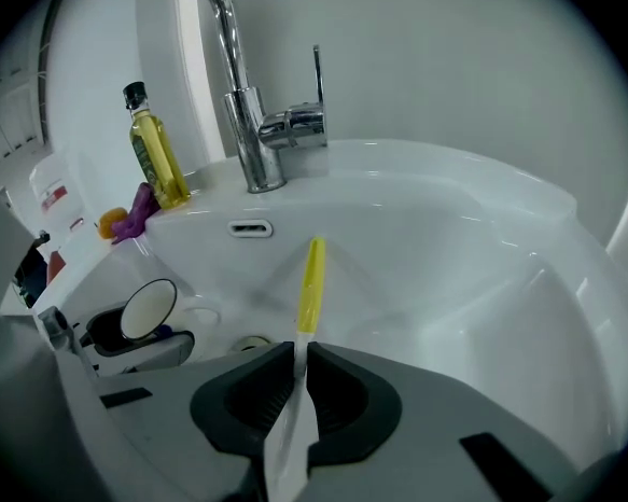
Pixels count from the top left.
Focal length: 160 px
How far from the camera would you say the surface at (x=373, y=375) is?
Looks like 2.4 inches.
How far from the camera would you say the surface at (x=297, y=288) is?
Looks like 6.7 inches.
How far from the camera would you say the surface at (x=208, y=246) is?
Looks like 6.8 inches.
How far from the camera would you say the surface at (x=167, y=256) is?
Looks like 8.0 inches.
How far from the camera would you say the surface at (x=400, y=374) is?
Looks like 2.3 inches.
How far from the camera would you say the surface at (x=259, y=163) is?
Looks like 5.9 inches.
